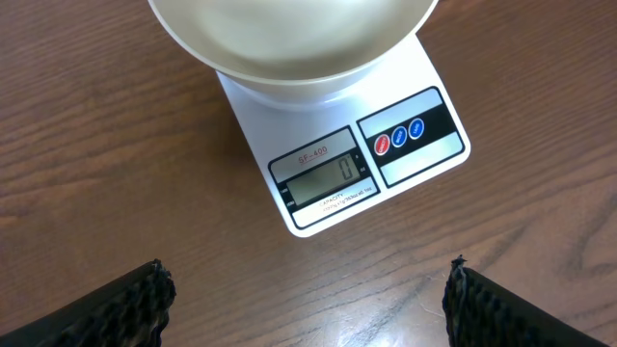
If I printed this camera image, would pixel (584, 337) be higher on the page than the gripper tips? No
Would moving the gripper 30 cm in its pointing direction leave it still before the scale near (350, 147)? No
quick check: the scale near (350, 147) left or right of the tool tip right
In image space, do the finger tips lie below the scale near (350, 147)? Yes
